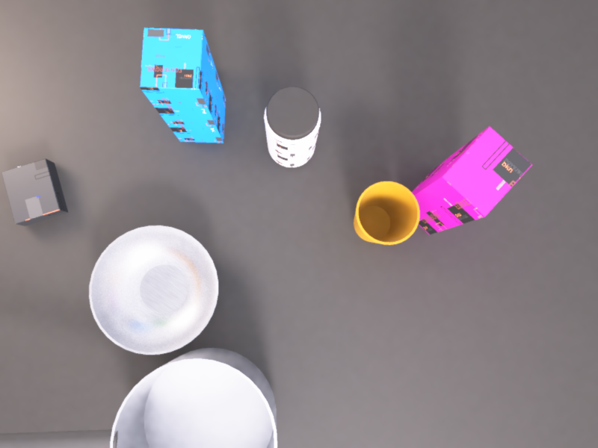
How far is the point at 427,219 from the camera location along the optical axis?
2.143 ft

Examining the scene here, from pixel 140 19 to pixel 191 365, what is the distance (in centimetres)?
55.4

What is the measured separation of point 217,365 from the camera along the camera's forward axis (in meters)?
0.666

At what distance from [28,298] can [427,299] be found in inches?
23.53

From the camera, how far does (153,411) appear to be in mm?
655

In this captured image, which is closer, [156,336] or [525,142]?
[156,336]

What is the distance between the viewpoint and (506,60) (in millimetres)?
744

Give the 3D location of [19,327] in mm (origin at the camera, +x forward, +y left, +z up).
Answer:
(668, 412, -153)

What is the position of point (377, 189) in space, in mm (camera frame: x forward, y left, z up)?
(622, -107, 48)

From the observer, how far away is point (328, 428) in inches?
26.09

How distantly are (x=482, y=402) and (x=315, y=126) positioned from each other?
1.553ft

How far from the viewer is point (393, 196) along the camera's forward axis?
640 millimetres

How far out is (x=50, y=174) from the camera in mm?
672

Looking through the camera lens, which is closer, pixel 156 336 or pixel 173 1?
pixel 156 336

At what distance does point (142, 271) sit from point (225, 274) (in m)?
0.123

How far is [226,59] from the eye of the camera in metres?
0.731

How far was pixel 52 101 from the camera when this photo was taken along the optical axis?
71.3cm

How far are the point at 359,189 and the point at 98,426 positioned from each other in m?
0.522

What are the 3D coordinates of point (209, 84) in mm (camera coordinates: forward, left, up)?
(577, 114, 178)

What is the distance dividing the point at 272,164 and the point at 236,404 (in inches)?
14.29

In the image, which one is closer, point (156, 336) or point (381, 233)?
point (156, 336)
